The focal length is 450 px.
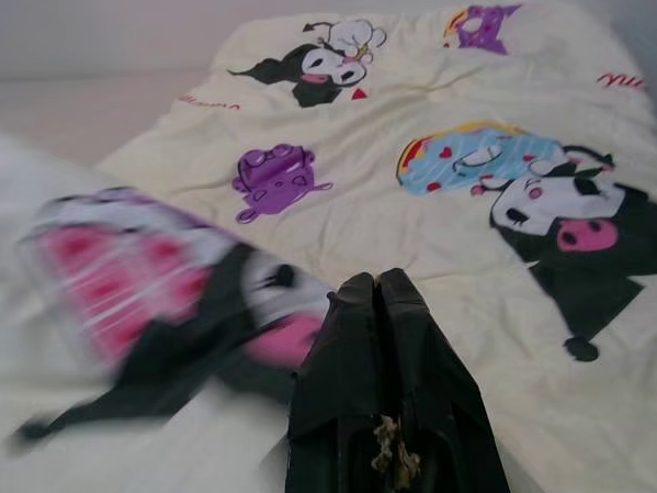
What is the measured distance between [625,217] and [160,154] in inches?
17.48

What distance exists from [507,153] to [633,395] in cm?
25.0

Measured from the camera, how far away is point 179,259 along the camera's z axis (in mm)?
254

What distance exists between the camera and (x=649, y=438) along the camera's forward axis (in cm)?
21.8

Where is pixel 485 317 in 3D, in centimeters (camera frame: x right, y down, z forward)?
(10.2, 4.6, 28.9)

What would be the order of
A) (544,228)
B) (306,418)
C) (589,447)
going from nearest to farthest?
(306,418)
(589,447)
(544,228)

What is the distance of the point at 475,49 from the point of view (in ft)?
1.953

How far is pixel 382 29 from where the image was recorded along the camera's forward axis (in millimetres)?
675

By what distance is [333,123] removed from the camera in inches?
20.03

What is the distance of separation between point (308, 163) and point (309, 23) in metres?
0.368

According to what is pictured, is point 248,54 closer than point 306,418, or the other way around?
point 306,418

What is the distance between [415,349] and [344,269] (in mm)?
283

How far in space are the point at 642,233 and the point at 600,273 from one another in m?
0.057

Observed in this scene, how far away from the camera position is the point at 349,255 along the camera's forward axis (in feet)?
1.198

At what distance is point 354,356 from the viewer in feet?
0.231

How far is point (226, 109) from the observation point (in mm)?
559

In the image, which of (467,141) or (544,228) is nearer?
(544,228)

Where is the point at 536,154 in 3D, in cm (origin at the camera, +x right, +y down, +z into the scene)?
(19.5, -8.6, 41.2)

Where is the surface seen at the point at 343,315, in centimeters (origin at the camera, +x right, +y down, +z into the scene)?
(0.3, 1.3, 8.1)

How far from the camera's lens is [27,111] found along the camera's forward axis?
877 millimetres

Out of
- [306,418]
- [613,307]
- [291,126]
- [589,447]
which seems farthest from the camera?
[291,126]

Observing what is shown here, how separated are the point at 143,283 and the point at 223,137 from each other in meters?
0.289

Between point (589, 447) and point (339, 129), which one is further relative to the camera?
point (339, 129)
